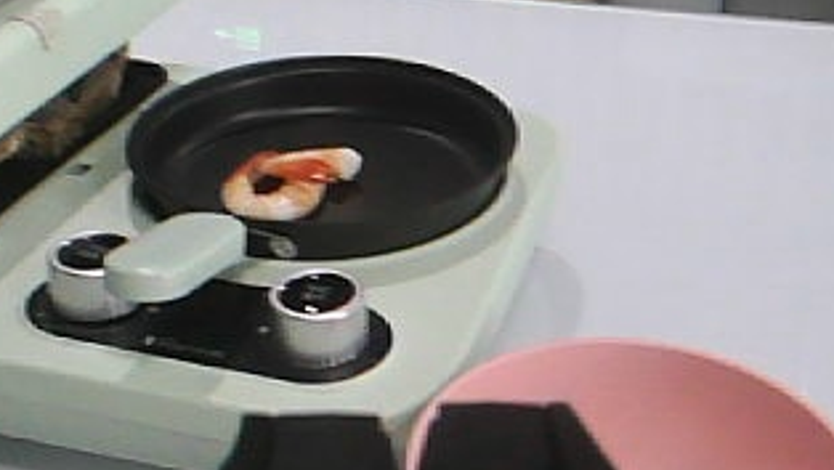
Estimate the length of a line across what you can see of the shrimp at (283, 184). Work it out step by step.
True span ≈ 4.7 cm
Edges: (223, 187), (335, 182)
Span in the image = √((335 − 223)² + (187 − 182)²) = 112 px
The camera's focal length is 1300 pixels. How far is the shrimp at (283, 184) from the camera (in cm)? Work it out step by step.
Depth = focal length × true span / span in the image = 1300 × 4.7 / 112 = 54.6 cm
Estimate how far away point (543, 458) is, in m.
0.104
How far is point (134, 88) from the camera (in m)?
0.639
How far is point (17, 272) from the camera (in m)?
0.485
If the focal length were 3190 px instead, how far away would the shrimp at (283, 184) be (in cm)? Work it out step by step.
Depth = focal length × true span / span in the image = 3190 × 4.7 / 112 = 133.9 cm
